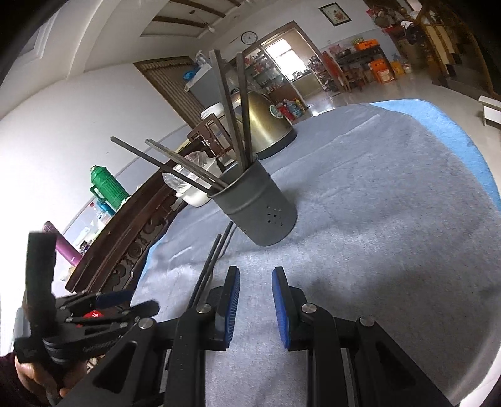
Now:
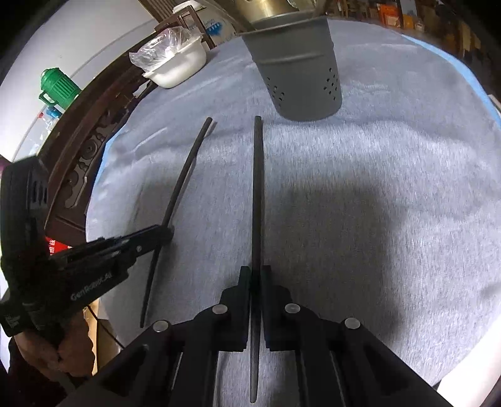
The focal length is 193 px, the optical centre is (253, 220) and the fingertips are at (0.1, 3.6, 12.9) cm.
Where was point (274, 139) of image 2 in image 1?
[245, 263]
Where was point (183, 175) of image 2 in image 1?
[197, 285]
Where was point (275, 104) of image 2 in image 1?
[248, 236]
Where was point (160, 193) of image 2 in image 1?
[183, 298]
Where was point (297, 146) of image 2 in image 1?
[257, 267]
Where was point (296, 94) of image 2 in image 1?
[252, 230]
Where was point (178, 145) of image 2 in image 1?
[195, 263]
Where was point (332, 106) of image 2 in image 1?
[283, 230]
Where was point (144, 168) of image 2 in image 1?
[174, 277]
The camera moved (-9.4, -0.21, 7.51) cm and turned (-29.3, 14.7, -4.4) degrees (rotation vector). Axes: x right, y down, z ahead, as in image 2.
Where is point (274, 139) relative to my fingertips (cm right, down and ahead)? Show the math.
Match in image 1: (245, 263)
Lens distortion: small
With the camera's turn undone = (245, 263) rotated by (29.3, -14.7, 4.4) degrees = (192, 158)
Disparity in x = 192 − 274 = -82 px
Pixels from centre = 192 − 253 = -61 px
Depth = (focal length × move right − pixels from centre × move ahead) ÷ disparity = (193 × (-9.4) − (-61) × 7.51) ÷ (-82) = (-1814.2 − (-458.11)) ÷ (-82) = -1356.09 ÷ (-82) = 16.5 cm
Right of the camera ≈ 1.9 cm
Down from the camera ≈ -7.4 cm
Offset = (right, down, depth) − fingertips = (1.9, -7.4, 16.5) − (0.1, 3.6, 12.9) = (1.8, -11.0, 3.6) cm
If I closed now, would that point be between the fingertips? no
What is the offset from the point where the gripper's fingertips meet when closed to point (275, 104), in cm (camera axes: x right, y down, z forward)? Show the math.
Match in image 1: (248, 236)
Lens distortion: large, but it has little effect on this depth
With the camera's turn undone = (248, 236) rotated by (29.3, -14.7, 4.4) degrees = (196, 127)
Disparity in x = 196 − 275 = -79 px
Pixels from centre = 196 − 253 = -57 px
Depth = (focal length × move right − pixels from centre × move ahead) ÷ disparity = (193 × (-9.4) − (-57) × 7.51) ÷ (-79) = (-1814.2 − (-428.07)) ÷ (-79) = -1386.13 ÷ (-79) = 17.5 cm
Right of the camera ≈ 2.3 cm
Down from the camera ≈ -12.3 cm
Offset = (right, down, depth) − fingertips = (2.3, -12.3, 17.5) − (0.1, 3.6, 12.9) = (2.2, -15.9, 4.6) cm
If I closed now, would that point be between the fingertips? no
